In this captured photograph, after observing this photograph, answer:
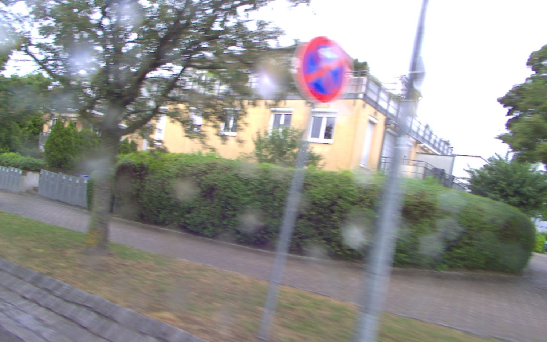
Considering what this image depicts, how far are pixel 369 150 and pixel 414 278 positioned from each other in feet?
31.1

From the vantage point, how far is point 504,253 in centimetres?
918

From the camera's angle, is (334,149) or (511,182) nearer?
(334,149)

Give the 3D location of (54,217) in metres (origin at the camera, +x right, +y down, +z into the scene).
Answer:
(-6.87, 1.42, 11.06)

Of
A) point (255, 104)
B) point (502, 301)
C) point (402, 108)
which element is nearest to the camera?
point (402, 108)

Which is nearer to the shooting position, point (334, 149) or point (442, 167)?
point (334, 149)

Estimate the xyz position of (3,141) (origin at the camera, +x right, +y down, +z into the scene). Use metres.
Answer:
(-8.88, -0.93, 11.77)

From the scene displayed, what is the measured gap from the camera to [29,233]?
6.52 metres

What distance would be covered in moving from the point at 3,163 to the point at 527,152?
951 inches

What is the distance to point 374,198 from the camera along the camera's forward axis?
28.1ft

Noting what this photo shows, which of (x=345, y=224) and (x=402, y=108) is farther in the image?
(x=345, y=224)

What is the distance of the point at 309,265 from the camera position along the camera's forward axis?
8058 millimetres

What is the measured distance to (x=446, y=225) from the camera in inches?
332

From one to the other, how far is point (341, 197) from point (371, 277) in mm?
2109

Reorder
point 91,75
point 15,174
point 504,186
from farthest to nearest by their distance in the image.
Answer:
point 504,186 → point 15,174 → point 91,75

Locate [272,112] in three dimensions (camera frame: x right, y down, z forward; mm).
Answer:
(-16, -831, 5421)

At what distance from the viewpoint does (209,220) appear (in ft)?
34.0

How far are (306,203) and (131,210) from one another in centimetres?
657

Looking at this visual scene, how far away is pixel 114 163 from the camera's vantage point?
569 centimetres

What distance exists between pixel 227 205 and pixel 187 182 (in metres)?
1.60

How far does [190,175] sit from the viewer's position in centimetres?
1076

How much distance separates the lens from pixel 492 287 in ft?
25.5

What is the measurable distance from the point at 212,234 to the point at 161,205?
2.14 m
